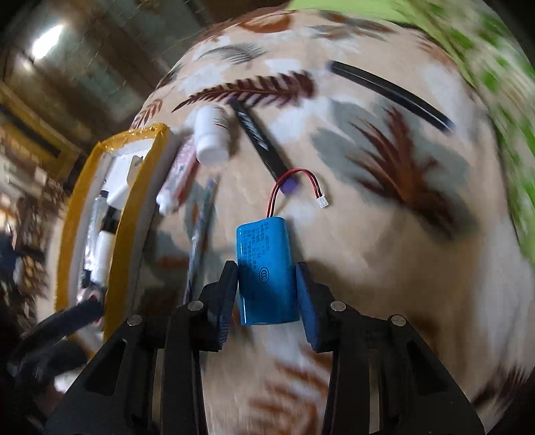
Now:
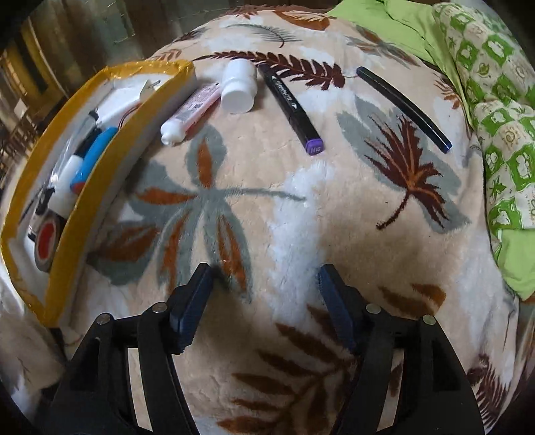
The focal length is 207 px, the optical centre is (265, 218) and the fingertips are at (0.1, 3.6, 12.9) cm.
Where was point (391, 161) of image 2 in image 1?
[380, 171]
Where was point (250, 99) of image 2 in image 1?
[223, 149]
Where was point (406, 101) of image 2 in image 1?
[389, 86]
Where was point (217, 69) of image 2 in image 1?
[194, 117]
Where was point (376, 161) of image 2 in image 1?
[361, 179]
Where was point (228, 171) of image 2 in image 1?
[219, 230]
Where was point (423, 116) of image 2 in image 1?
[413, 98]
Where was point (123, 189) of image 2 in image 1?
[143, 259]
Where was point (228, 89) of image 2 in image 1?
[200, 146]
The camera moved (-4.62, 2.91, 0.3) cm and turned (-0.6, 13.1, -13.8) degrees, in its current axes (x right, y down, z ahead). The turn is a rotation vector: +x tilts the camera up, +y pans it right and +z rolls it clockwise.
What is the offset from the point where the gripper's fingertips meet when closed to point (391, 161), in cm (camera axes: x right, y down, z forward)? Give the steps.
In image 1: (380, 171)
Lens distortion: too large to triangulate
Depth by eye ≈ 14.2 cm
Right of the camera ≈ 10.3 cm
Down from the camera ≈ -4.7 cm
From the fingertips = (right, down, depth) - fingertips = (10.3, -4.7, 14.2) - (0.1, 3.6, 12.9) = (10.2, -8.3, 1.3) cm
Between the fingers? no
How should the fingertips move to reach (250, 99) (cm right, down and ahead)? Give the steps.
In image 1: (223, 149)
Lens distortion: significant, but it mostly cancels in the depth
Corrected for the turn = (223, 149) rotated by (0.6, -13.1, 13.8) degrees = (191, 127)
Parallax in x = 191 - 250 = -59 px
Pixels from centre = 191 - 265 = -74 px
Depth = (focal length * move right - pixels from centre * move ahead) / parallax = (207 * (-4.62) - (-74) * 0.3) / (-59) = (-956.34 - (-22.2)) / (-59) = -934.14 / (-59) = 15.8 cm
Right of the camera ≈ -1.3 cm
Down from the camera ≈ -10.3 cm
From the fingertips = (right, down, depth) - fingertips = (-1.3, -10.3, 15.8) - (0.1, 3.6, 12.9) = (-1.4, -13.9, 2.9) cm
Between the fingers? no
